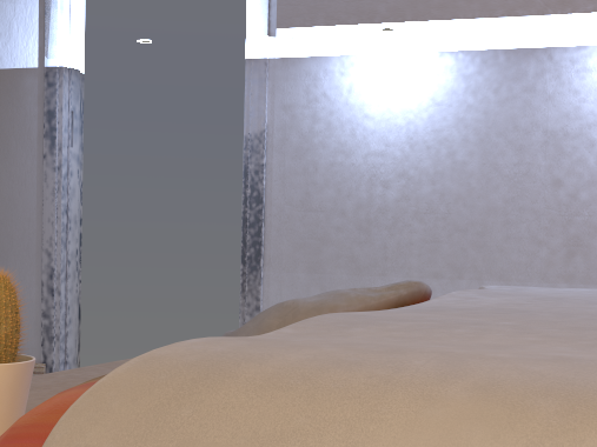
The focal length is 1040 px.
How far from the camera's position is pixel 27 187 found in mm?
4527

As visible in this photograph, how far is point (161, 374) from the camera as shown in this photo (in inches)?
34.7

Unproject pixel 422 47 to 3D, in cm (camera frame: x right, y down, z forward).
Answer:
(45, -64, 389)

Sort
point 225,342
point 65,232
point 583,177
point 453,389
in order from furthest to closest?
1. point 65,232
2. point 583,177
3. point 225,342
4. point 453,389

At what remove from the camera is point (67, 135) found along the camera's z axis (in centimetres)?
449

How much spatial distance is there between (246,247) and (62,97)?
1.06 meters

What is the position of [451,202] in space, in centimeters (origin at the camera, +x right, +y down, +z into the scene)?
(56, -7, 383)

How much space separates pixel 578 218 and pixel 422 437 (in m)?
3.04

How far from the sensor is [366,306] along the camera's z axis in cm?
190

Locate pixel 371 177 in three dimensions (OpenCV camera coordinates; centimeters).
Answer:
(28, -17, 395)

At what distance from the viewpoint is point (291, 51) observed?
408cm

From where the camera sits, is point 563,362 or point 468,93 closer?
point 563,362

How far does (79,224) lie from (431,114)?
1678 mm

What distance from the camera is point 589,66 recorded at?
3665mm

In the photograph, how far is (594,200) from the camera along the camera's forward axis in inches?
143

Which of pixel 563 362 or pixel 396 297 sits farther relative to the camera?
pixel 396 297

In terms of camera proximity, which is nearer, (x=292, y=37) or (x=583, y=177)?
(x=583, y=177)

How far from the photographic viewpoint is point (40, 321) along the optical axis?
14.7ft

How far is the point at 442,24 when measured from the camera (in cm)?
370

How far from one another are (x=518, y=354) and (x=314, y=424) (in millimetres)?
233

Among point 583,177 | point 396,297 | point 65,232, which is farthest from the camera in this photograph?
point 65,232

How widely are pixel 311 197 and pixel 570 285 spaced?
40.7 inches

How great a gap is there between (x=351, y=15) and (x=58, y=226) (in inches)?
62.2
